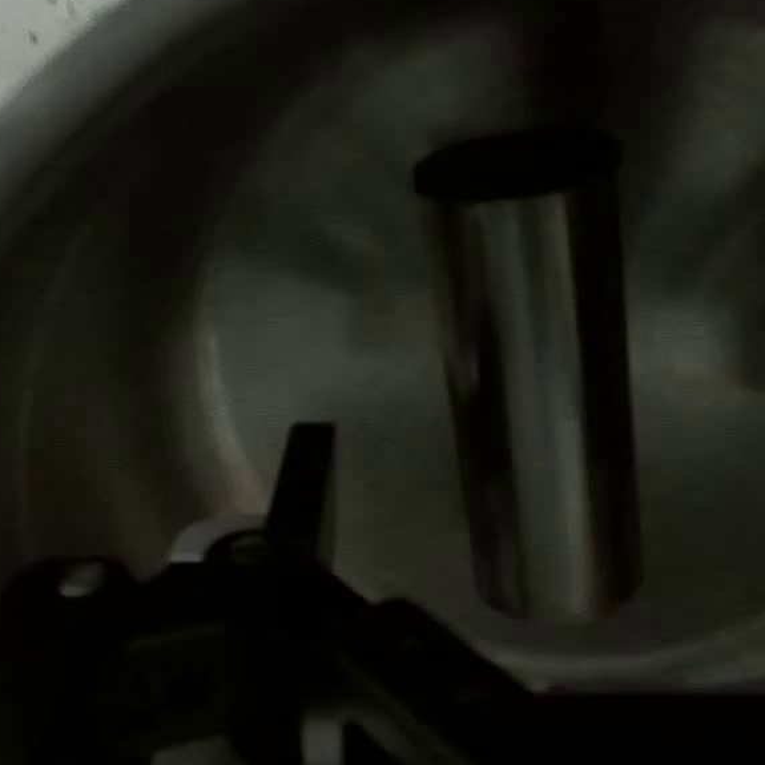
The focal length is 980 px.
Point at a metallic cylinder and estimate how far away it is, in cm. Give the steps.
Location: (548, 406)
Edge pixels: (514, 132), (541, 621)
Apparent size = √((541 − 514)² + (621 − 132)²) = 490 px
Physical size ≈ 8.5 cm
Depth = focal length × physical size ÷ apparent size = 980 × 8.5 ÷ 490 = 17.0 cm
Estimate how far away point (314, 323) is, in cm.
18.4
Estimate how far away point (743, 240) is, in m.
0.17
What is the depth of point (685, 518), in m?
0.20
